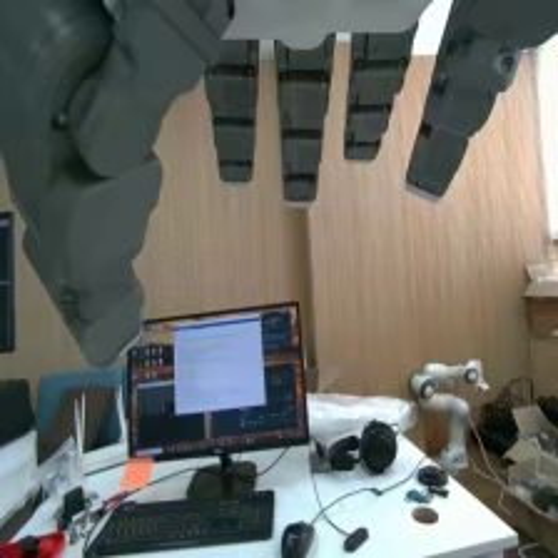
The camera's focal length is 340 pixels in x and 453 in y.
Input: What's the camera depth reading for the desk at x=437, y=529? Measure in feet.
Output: Roughly 2.5 feet.
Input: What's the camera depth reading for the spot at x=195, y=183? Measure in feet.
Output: Roughly 8.5 feet.
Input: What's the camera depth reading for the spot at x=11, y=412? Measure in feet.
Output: Roughly 3.6 feet.
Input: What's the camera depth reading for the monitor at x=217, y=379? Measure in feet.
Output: Roughly 3.4 feet.
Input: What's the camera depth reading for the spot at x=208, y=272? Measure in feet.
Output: Roughly 8.5 feet.
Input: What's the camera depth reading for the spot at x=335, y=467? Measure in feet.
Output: Roughly 3.3 feet.
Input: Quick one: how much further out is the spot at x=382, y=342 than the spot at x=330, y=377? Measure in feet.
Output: Close to 1.5 feet.
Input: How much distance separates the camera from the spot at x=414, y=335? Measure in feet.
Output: I'd say 8.6 feet.
